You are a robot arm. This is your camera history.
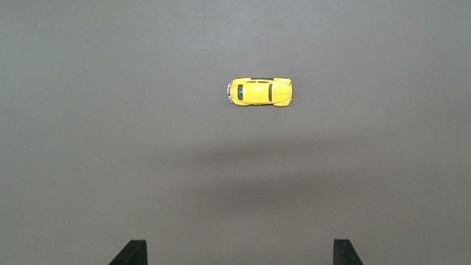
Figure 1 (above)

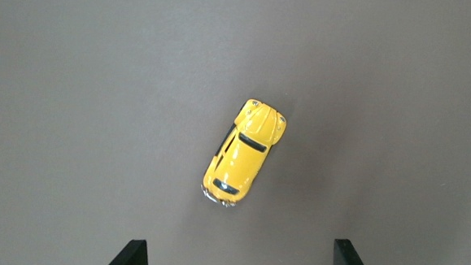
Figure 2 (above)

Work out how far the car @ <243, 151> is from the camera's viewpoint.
29.4 cm

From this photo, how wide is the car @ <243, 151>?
4.4 cm

